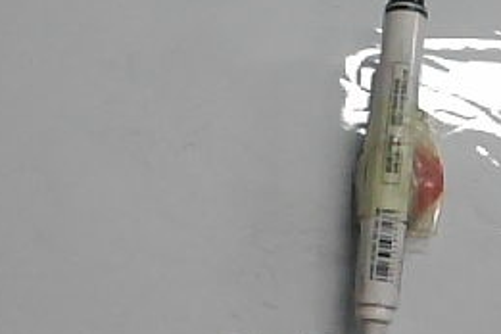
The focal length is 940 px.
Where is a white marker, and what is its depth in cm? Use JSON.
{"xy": [386, 158], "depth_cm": 31.8}
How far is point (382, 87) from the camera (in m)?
0.330
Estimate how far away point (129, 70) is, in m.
0.358
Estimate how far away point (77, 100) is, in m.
0.352
